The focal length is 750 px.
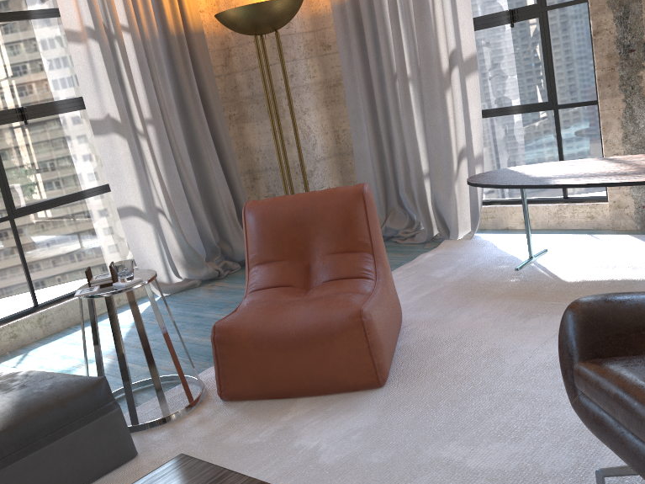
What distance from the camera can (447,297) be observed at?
4.10m

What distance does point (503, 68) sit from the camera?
5.12 m

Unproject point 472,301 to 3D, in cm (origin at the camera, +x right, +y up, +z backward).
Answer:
(79, -31, -395)

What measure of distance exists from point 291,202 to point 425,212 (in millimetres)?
1883

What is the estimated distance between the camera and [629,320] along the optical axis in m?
2.11

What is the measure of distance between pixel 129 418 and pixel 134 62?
9.24ft

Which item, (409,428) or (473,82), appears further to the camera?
(473,82)

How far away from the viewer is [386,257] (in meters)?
3.70

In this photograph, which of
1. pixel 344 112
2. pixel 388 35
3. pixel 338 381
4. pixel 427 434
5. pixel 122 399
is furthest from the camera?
pixel 344 112

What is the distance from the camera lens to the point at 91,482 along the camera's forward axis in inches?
109

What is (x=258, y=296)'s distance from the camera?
11.6 feet

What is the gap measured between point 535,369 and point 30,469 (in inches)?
77.5

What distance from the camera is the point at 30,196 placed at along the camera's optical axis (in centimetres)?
485

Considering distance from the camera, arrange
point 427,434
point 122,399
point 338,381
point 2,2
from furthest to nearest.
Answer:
point 2,2 → point 122,399 → point 338,381 → point 427,434

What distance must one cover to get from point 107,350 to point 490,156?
2948 mm

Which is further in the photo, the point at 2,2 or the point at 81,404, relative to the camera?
the point at 2,2

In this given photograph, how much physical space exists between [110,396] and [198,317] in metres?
1.79

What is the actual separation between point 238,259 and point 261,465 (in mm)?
3051

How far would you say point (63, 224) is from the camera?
5029mm

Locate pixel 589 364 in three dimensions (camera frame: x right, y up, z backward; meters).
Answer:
(0.72, -0.33, -2.03)

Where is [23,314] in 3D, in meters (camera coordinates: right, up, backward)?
(-1.95, -0.47, -4.79)

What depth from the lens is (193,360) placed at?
3.90 meters

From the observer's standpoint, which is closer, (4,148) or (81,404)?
(81,404)
